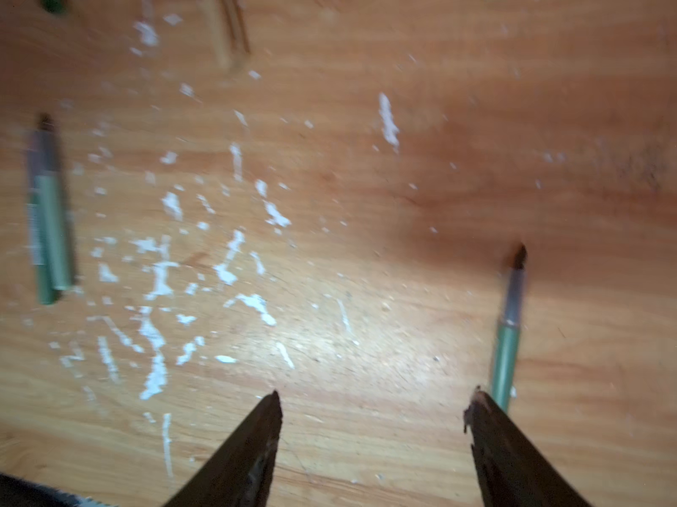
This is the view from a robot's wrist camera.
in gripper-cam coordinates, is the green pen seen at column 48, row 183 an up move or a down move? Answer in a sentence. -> In this camera frame, the fingers aim at the green pen seen at column 48, row 183 once they move up.
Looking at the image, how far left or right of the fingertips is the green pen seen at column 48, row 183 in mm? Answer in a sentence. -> Centering the tool tip on the green pen seen at column 48, row 183 calls for a sideways translation of 246 millimeters to the left.
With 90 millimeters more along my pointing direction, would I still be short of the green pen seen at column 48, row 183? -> Yes.
